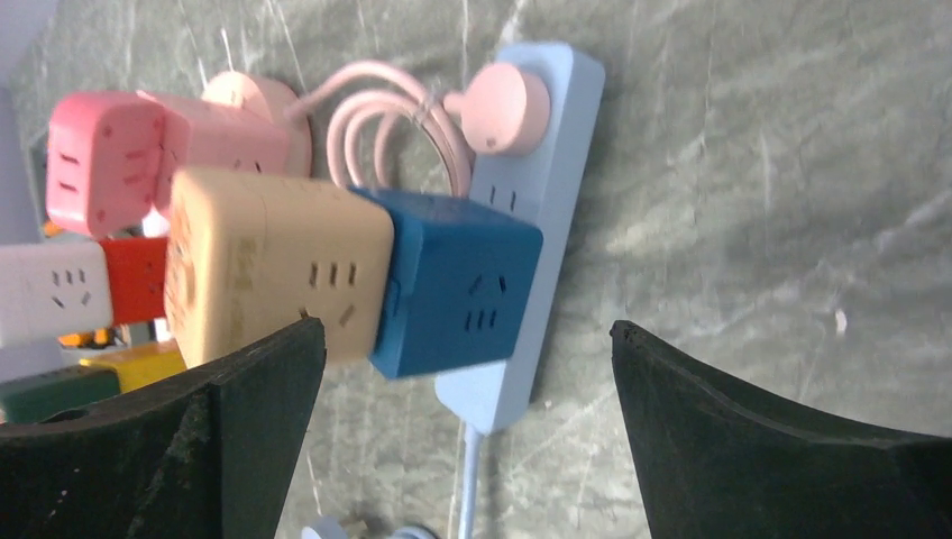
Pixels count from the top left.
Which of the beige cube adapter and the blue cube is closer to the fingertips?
The blue cube, it's closer.
